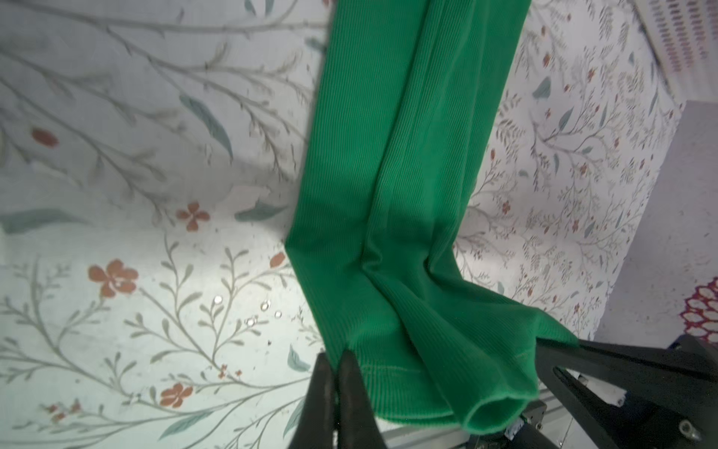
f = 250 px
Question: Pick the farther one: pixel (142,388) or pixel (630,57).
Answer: pixel (630,57)

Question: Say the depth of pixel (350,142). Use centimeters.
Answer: 16.6

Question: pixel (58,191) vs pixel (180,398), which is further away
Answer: pixel (180,398)

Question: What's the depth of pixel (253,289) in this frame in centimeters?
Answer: 16.1

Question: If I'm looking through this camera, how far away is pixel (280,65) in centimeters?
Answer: 14.1

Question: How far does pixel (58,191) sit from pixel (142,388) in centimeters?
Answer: 10.8

